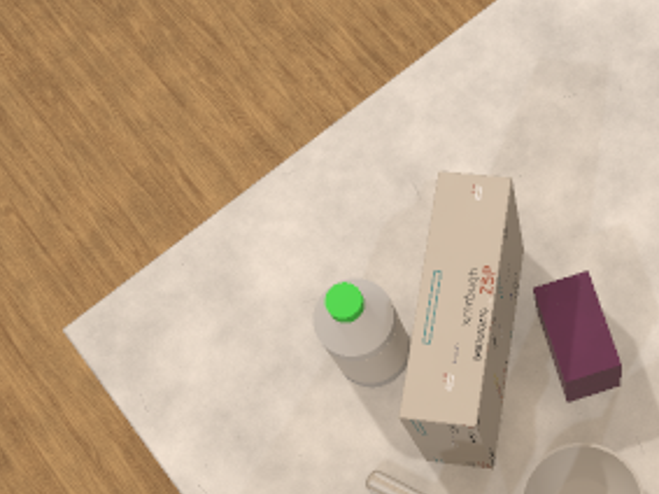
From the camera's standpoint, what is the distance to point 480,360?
3.243 feet

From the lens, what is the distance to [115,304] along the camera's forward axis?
1.25 meters

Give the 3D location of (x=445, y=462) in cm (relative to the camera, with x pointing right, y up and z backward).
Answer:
(10.0, -18.6, -112.6)

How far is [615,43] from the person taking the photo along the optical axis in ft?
4.07

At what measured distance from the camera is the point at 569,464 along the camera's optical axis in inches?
43.13

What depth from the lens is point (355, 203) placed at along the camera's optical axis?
48.63 inches

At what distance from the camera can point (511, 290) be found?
1.11 meters

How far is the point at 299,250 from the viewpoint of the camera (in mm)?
1229

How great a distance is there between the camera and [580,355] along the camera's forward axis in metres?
1.07

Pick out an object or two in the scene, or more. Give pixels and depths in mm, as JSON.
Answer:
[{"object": "block", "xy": [578, 336], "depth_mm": 1076}, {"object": "box", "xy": [464, 320], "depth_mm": 1002}]
